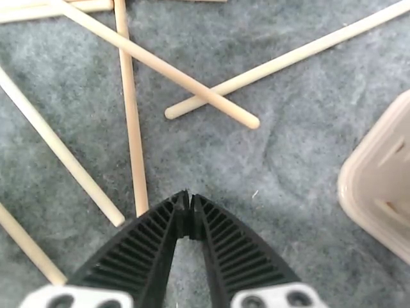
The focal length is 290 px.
<question>Quick sanity check: the surface at (116, 168) more than 100 mm out from the camera?</question>
<answer>Yep.</answer>
<question>The single chopstick at (131, 109) is how far from the surface at (168, 237)? (in mm)</question>
<answer>67 mm.</answer>
<question>Need depth of the surface at (168, 237) from the camera. (in mm)</question>
<answer>104 mm.</answer>
<question>Can you tell if the surface at (133, 263) is closer to the camera than the single chopstick at (131, 109)?</question>
<answer>Yep.</answer>
<question>What's the depth of the surface at (77, 53) in this frame? (in mm)</question>
<answer>151 mm.</answer>
<question>Report the depth value at the surface at (154, 72). (in mm)</question>
<answer>147 mm.</answer>
<question>What is the distance between the camera and the surface at (301, 67)? (in mm)</question>
<answer>141 mm.</answer>
